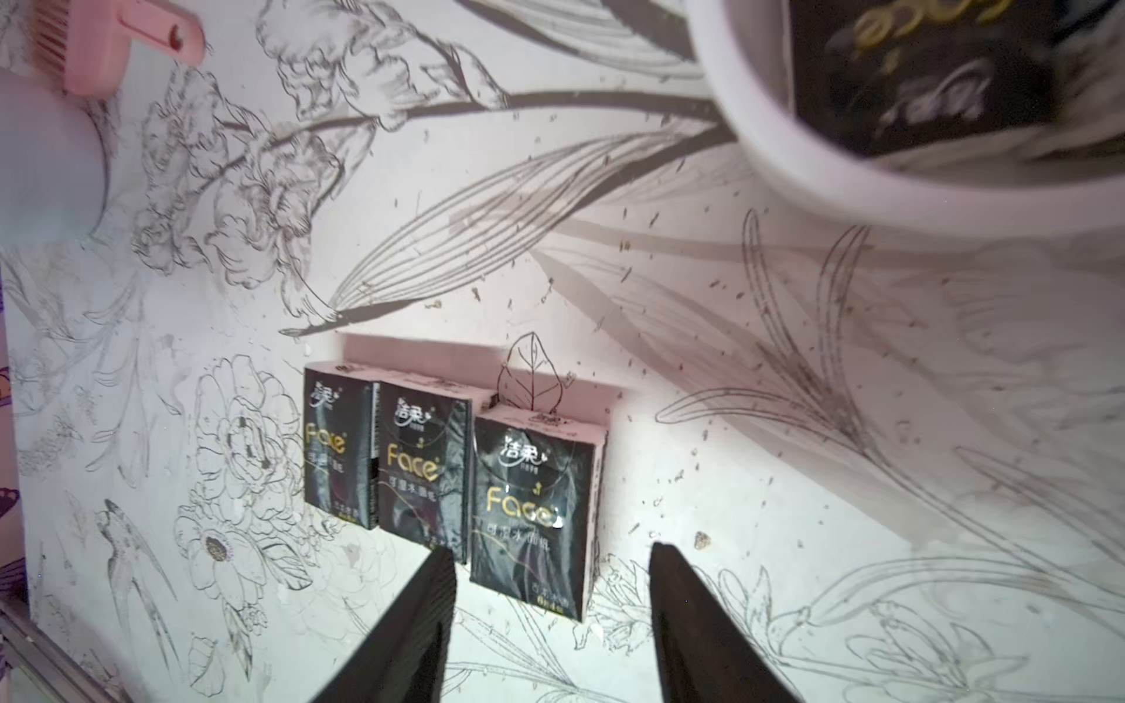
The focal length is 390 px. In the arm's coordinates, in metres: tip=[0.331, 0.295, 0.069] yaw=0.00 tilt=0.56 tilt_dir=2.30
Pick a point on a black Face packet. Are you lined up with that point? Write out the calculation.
Black Face packet: pixel (537, 481)
Spot straight below the gripper: (616, 479)
Gap right in the picture ≈ -0.023 m
Gap up in the picture ≈ 0.003 m
Picture right, in the arm's axes = (cos(yaw), sin(yaw)) = (cos(0.00), sin(0.00)) = (1.000, 0.000)
Picture up, in the arm's axes = (-sin(yaw), cos(yaw)) = (0.000, 1.000)
Move = gap right × picture right + gap up × picture up = -0.023 × (1.000, 0.000) + 0.003 × (0.000, 1.000) = (-0.023, 0.003) m
New position = tip + move = (0.331, 0.295) + (-0.023, 0.003) = (0.308, 0.298) m
Distance to move = √((-0.023)² + 0.003²) = 0.023 m
Lined up (within 0.02 m)? 0.023 ≥ 0.02, so no
